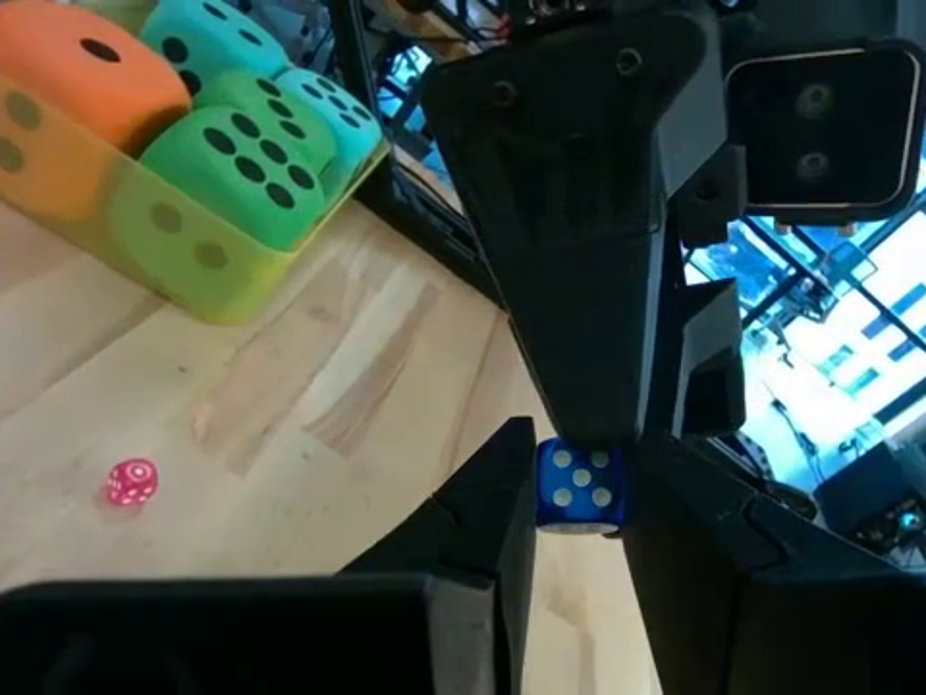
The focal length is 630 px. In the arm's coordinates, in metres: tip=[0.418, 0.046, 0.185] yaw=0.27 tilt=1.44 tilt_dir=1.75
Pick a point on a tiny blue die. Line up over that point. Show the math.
Tiny blue die: at (577, 489)
Where the gripper would land: (587, 451)
Offset right in the picture ≈ -0.003 m
Offset up in the picture ≈ -0.012 m
Picture right, in the arm's axes = (cos(yaw), sin(yaw)) = (cos(0.27), sin(0.27)) = (0.964, 0.267)
Picture up, in the arm's axes = (-sin(yaw), cos(yaw)) = (-0.267, 0.964)
Move = offset right × picture right + offset up × picture up = -0.003 × (0.964, 0.267) + (-0.012) × (-0.267, 0.964) = (0.000, -0.012) m
Target = tip + move = (0.418, 0.046) + (0.000, -0.012) = (0.418, 0.034) m
Length of the move = √(0.000² + (-0.012)²) = 0.012 m
Lined up to begin with (within 0.02 m)? 0.012 < 0.02, so yes
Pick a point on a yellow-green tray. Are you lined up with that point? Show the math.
Yellow-green tray: at (203, 251)
Where the gripper would land: (587, 451)
Offset right in the picture ≈ -0.116 m
Offset up in the picture ≈ 0.215 m
Picture right, in the arm's axes = (cos(yaw), sin(yaw)) = (cos(0.27), sin(0.27)) = (0.964, 0.267)
Picture up, in the arm's axes = (-sin(yaw), cos(yaw)) = (-0.267, 0.964)
Move = offset right × picture right + offset up × picture up = -0.116 × (0.964, 0.267) + 0.215 × (-0.267, 0.964) = (-0.169, 0.176) m
Target = tip + move = (0.418, 0.046) + (-0.169, 0.176) = (0.249, 0.222) m
Length of the move = √((-0.169)² + 0.176²) = 0.244 m
Lined up (within 0.02 m)? 0.244 ≥ 0.02, so no
